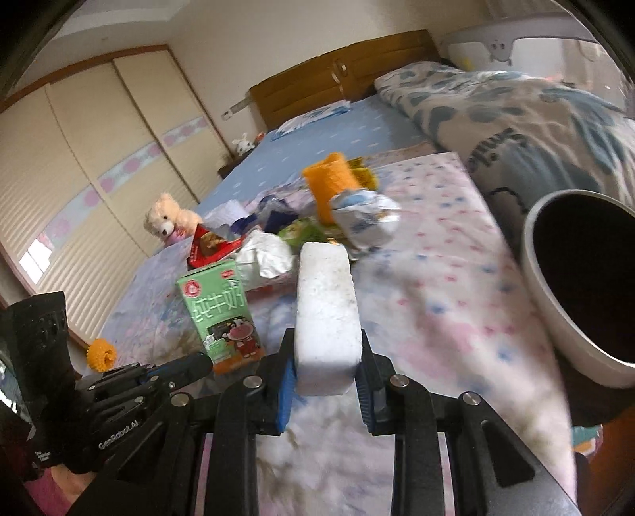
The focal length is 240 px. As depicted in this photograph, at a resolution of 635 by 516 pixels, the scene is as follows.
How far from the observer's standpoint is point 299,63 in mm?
1609

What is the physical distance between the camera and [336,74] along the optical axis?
1.615 m

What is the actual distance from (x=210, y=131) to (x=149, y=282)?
237.5 centimetres

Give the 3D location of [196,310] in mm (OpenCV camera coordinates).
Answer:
(-91, 28, 159)

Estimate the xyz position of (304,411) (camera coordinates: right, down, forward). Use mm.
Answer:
(-12, 95, 147)

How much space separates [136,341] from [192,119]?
2467 mm

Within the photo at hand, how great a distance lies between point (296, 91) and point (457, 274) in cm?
232.8

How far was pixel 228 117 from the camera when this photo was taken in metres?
2.057

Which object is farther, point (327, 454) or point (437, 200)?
point (437, 200)

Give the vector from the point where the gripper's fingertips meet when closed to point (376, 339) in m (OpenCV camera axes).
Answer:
(0.037, 0.011, 0.038)

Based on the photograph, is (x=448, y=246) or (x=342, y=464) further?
(x=448, y=246)

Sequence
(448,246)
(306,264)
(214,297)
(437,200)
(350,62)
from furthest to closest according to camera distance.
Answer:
(350,62), (437,200), (448,246), (214,297), (306,264)

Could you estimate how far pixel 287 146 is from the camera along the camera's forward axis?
1.299m

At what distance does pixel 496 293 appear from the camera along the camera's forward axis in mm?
145

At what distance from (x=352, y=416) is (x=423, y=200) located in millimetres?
236

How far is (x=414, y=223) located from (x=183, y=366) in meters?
0.246

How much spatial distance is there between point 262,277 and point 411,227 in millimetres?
154

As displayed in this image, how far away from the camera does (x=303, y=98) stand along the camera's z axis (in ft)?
5.958

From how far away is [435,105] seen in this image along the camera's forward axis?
1.788 feet

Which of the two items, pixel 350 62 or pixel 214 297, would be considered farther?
pixel 350 62

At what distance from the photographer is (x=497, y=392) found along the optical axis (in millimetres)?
99

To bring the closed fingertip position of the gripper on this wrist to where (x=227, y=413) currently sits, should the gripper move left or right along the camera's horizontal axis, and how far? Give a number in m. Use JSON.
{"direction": "left", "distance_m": 0.030}

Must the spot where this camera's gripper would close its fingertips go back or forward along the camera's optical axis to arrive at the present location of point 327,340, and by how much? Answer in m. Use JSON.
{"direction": "back", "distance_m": 0.031}

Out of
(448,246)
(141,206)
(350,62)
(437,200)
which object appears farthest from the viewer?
(350,62)

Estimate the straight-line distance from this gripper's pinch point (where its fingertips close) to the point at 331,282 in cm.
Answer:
3.2

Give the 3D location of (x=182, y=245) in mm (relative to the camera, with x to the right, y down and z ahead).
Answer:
(-354, -69, 542)

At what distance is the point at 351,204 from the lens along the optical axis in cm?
20.0
